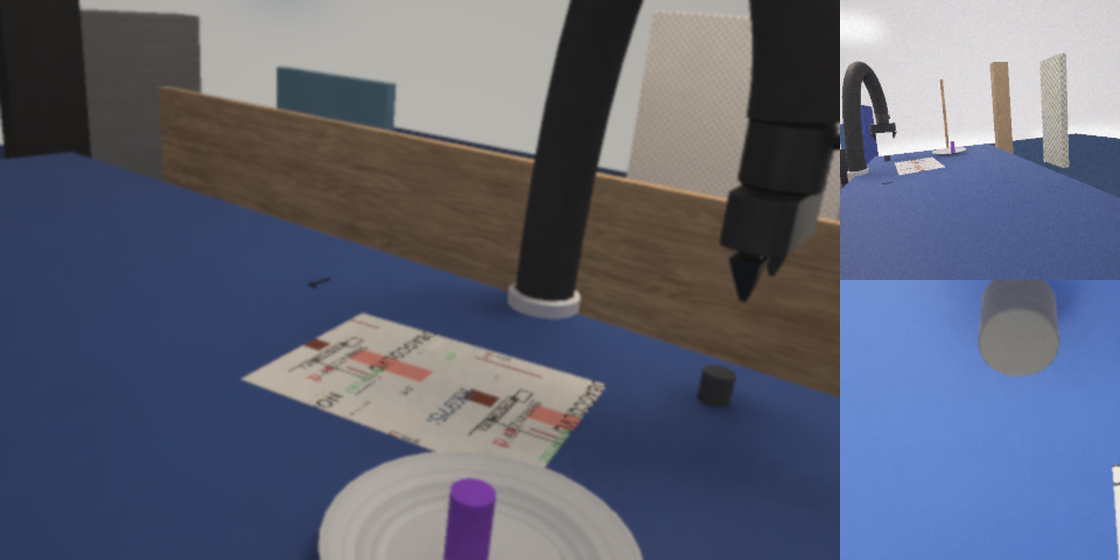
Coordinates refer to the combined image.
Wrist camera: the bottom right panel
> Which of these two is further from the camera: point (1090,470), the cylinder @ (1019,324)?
point (1090,470)
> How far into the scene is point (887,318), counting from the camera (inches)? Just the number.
11.3
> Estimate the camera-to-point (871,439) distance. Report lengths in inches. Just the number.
13.0
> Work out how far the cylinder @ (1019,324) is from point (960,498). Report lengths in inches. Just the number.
5.2
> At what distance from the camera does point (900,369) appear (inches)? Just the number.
11.9
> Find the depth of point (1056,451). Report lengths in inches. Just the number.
13.0
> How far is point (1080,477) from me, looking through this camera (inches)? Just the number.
13.4
